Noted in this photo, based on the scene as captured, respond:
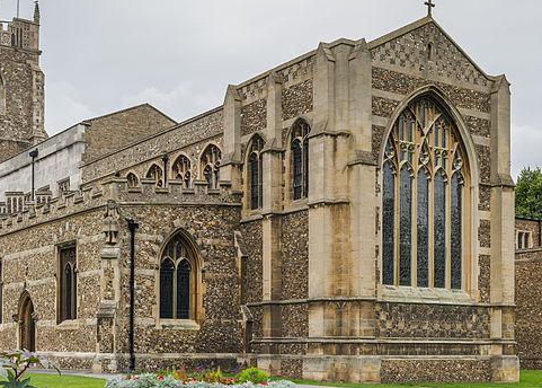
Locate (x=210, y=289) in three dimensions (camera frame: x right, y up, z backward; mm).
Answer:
(-2251, -3506, -35817)

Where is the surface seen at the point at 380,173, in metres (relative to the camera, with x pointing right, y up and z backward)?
(3.70, 0.71, -33.33)

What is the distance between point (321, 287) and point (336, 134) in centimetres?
502

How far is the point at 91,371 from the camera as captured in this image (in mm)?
34564

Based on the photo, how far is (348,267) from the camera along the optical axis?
3208cm

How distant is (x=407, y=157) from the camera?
3460 cm

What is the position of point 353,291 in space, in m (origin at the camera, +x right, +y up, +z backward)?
(2.66, -3.16, -31.89)

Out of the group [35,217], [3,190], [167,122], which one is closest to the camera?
[35,217]

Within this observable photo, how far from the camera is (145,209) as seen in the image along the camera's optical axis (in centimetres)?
3512

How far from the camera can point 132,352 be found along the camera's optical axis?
34139 mm

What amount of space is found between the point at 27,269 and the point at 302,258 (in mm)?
14173

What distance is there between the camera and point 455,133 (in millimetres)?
36174

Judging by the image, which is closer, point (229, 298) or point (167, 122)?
point (229, 298)

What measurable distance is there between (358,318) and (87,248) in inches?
427

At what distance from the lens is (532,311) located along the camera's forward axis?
165 feet

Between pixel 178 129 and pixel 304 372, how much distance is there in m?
14.4

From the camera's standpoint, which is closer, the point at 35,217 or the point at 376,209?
the point at 376,209

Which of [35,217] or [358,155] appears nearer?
[358,155]

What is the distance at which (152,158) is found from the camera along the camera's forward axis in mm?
44590

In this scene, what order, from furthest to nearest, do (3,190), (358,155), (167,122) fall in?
(3,190) → (167,122) → (358,155)

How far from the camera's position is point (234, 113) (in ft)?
122

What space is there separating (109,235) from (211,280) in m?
4.25

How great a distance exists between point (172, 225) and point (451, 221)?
10.1m
